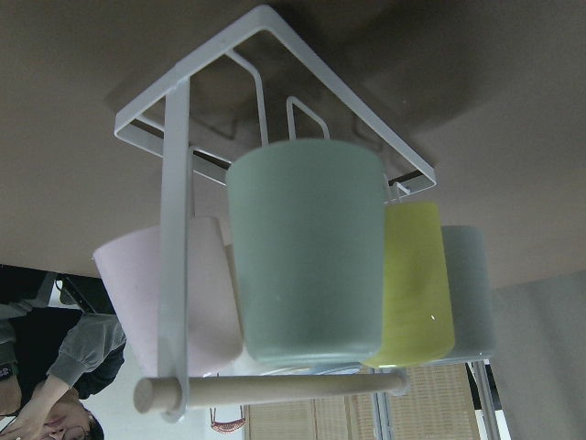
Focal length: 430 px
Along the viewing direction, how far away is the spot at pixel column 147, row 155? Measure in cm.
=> Somewhere near 32.0 centimeters.
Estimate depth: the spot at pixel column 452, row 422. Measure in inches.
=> About 53.1 inches from the camera.
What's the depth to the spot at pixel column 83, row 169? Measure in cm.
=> Roughly 33.2 centimeters from the viewpoint.
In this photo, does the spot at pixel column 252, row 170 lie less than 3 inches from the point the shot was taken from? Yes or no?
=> no
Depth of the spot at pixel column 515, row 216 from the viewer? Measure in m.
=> Depth: 0.489 meters.
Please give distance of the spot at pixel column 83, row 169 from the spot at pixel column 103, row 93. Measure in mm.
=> 99 millimeters
